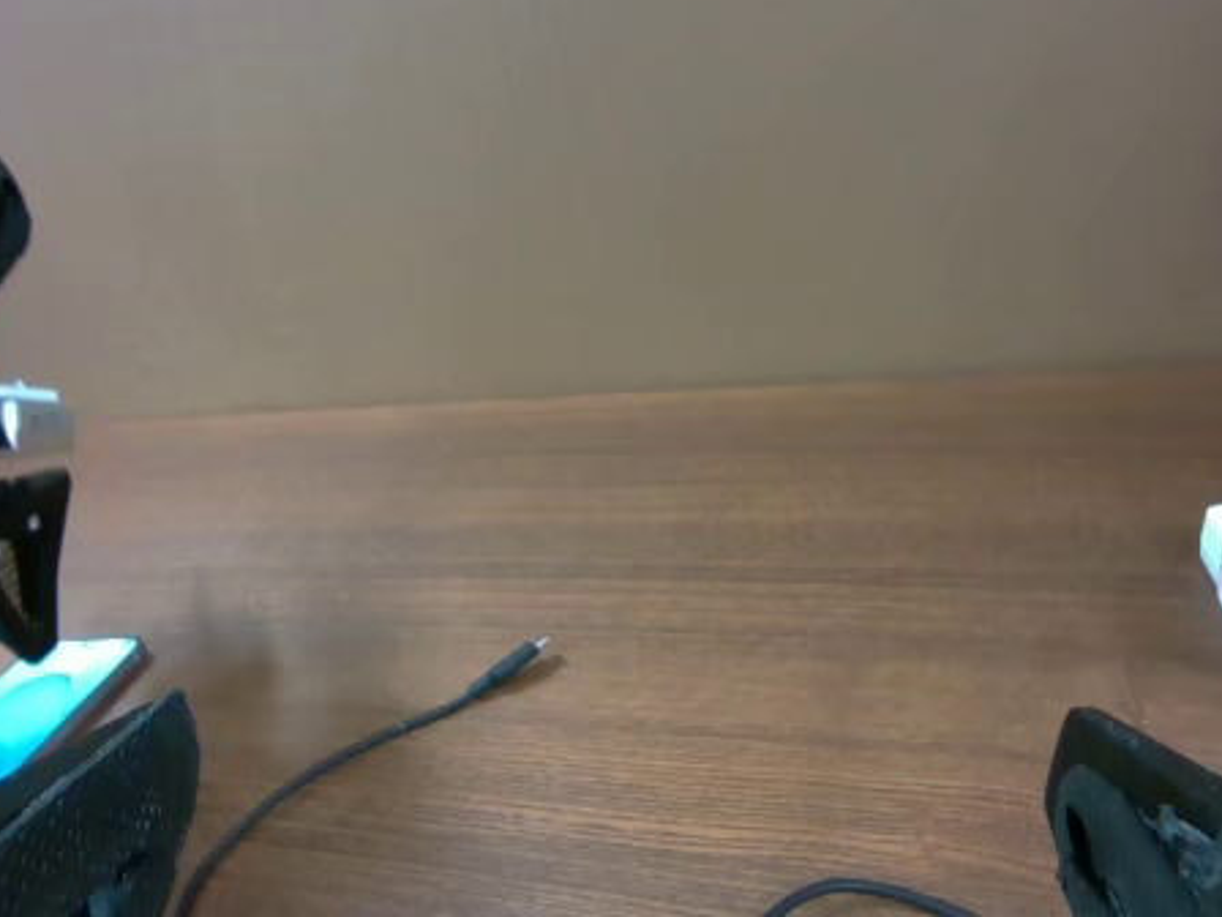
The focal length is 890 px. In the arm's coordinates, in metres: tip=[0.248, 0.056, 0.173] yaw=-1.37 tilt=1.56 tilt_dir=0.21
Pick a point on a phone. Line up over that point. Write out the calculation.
Phone: pixel (42, 697)
Where the gripper would land: below the image
Offset right in the image ≈ -0.309 m
Offset up in the image ≈ 0.246 m
Image right, in the arm's axes = (cos(yaw), sin(yaw)) = (cos(-1.37), sin(-1.37)) = (0.199, -0.980)
Image up, in the arm's axes = (-sin(yaw), cos(yaw)) = (0.980, 0.199)
Move = offset right × image right + offset up × image up = -0.309 × (0.199, -0.980) + 0.246 × (0.980, 0.199) = (0.180, 0.352) m
New position = tip + move = (0.248, 0.056) + (0.180, 0.352) = (0.428, 0.408) m
Length of the move = √(0.180² + 0.352²) = 0.395 m
Lined up before moving (within 0.02 m)? 0.395 ≥ 0.02, so no
